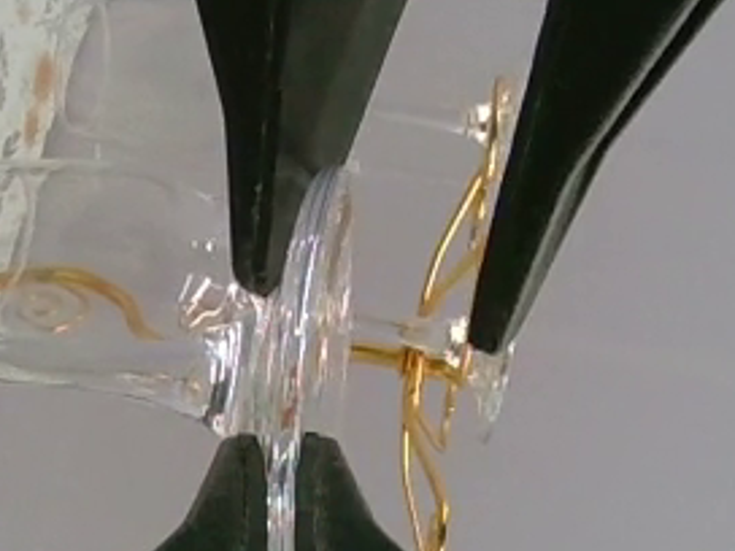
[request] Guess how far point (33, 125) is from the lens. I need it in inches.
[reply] 31.6 inches.
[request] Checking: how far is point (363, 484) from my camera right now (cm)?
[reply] 75.5 centimetres.
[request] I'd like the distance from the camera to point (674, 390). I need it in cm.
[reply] 77.6 centimetres.
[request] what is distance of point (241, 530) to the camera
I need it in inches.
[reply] 4.0 inches.
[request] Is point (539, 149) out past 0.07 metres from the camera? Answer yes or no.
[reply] Yes.
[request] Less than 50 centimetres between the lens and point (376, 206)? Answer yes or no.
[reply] No.
